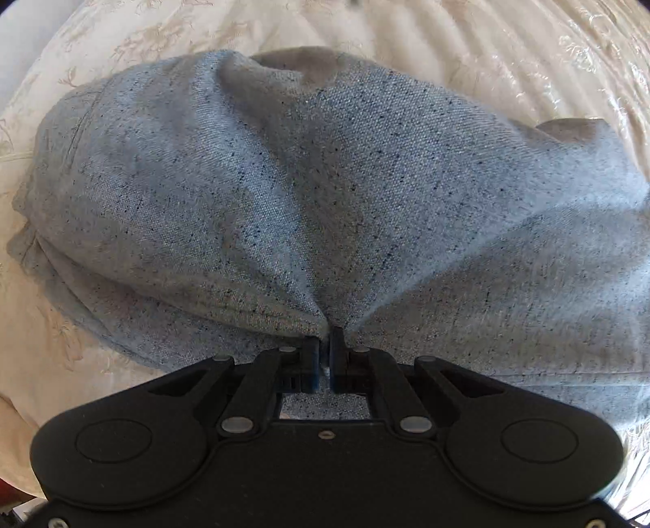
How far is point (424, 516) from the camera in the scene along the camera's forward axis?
0.116 feet

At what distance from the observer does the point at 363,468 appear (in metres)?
0.048

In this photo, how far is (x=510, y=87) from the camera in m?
0.182

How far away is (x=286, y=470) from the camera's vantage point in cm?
4.8

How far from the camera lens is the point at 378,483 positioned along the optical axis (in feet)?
0.146

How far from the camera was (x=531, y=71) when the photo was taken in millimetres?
185

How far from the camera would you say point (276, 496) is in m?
0.042

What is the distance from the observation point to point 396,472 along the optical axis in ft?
0.152

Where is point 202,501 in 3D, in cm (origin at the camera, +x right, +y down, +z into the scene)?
(-2.2, 4.1, 3.7)

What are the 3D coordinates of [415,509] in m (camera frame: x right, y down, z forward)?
(0.015, 0.042, 0.037)
